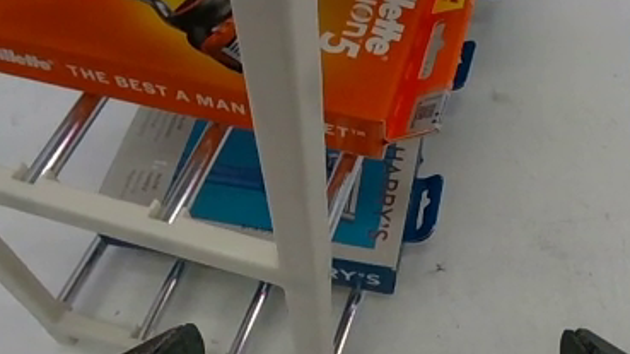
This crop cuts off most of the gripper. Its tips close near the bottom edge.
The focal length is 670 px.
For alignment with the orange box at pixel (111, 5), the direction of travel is left.
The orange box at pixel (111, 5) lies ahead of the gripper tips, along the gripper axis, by 171 mm.
